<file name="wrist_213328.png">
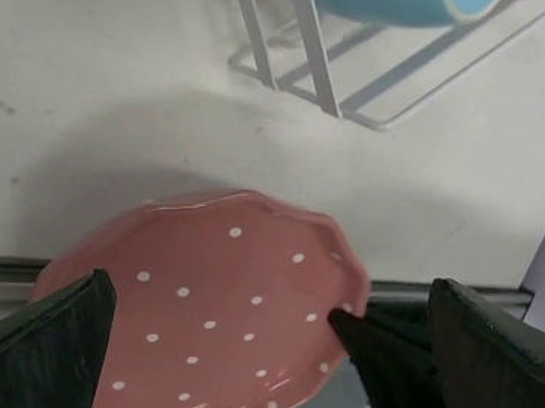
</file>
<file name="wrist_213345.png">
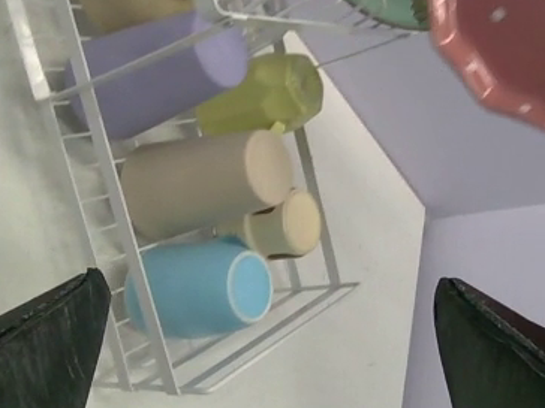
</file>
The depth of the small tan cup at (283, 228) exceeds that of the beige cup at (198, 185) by 0.08 m.
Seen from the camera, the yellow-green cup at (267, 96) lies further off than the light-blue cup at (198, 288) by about 0.09 m.
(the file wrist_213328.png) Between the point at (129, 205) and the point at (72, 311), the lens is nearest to the point at (72, 311).
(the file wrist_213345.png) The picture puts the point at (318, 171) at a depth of 0.85 m.
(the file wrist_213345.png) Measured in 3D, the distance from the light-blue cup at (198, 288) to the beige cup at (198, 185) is 0.08 m.
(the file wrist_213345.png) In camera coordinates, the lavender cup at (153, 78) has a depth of 0.43 m.
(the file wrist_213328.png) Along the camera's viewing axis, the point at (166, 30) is 0.34 m out.
